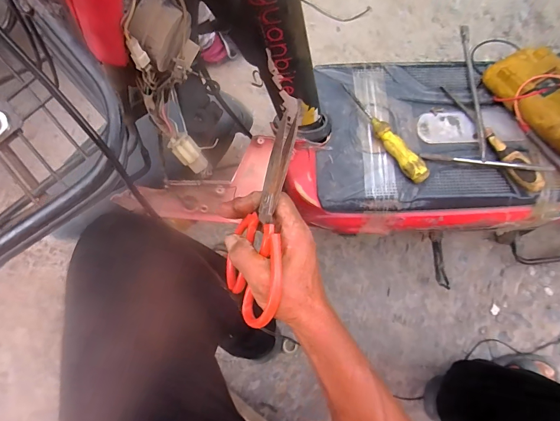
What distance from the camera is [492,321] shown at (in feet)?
2.680

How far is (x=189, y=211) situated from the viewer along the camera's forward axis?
1.740 ft

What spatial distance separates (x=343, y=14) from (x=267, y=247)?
101.2cm

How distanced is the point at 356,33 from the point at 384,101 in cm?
62.5

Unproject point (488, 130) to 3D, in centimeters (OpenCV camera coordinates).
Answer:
(32.5, -12.5, 53.2)

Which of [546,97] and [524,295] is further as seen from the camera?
[524,295]

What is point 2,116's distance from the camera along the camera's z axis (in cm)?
29.6

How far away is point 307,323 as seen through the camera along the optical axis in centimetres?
31.5

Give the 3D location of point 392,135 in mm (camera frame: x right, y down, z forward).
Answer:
(172, -115, 523)

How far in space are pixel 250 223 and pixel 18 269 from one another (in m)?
0.834

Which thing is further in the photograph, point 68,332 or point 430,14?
point 430,14

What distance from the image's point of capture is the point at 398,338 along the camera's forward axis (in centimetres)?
80.1

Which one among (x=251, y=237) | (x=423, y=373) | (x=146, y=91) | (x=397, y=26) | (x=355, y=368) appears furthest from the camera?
(x=397, y=26)

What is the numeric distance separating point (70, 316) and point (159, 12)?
1.179 feet

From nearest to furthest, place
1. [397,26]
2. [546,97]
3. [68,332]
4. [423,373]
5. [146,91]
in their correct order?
[146,91] → [68,332] → [546,97] → [423,373] → [397,26]

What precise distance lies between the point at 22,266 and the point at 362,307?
0.865 m

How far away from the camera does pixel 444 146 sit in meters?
0.540

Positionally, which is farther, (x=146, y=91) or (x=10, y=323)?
(x=10, y=323)

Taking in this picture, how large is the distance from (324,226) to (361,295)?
13.19 inches

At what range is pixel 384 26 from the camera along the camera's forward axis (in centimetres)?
105.8

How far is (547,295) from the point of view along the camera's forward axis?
84.0 cm

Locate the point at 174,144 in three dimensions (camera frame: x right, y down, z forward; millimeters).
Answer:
(-89, -56, 288)

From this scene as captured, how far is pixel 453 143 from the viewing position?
541 millimetres
